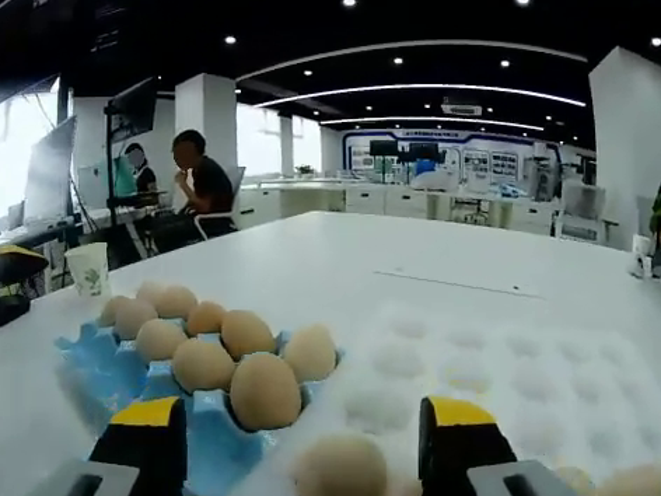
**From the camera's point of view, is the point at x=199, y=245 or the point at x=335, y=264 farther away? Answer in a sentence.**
Between the point at x=335, y=264 and the point at x=199, y=245, the greater distance from the camera belongs to the point at x=199, y=245.

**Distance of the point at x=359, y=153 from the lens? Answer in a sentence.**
From the lens, the point at x=359, y=153 is about 21.4 ft away.

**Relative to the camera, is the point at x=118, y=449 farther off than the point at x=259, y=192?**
nope

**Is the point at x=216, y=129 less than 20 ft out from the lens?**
yep

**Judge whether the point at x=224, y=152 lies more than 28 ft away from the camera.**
nope

